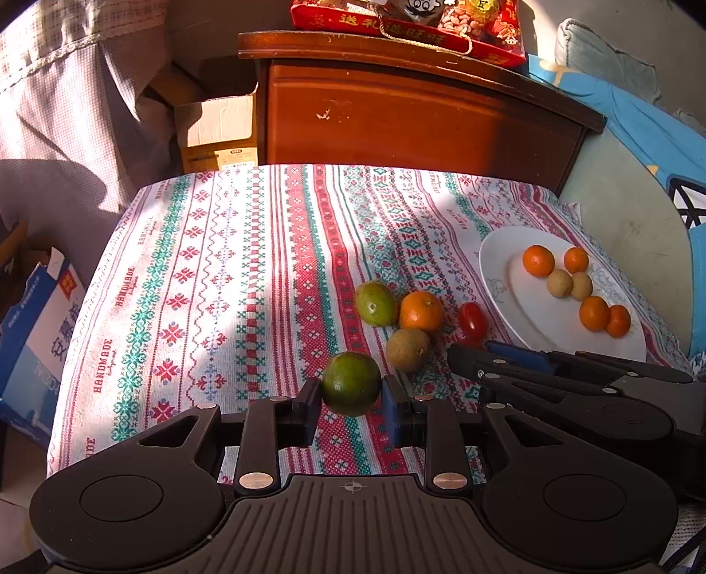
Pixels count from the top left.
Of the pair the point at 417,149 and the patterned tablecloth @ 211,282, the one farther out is the point at 417,149.
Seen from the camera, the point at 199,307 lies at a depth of 8 in.
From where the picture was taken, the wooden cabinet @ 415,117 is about 14 in away.
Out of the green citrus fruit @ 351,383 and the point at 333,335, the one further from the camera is the point at 333,335.
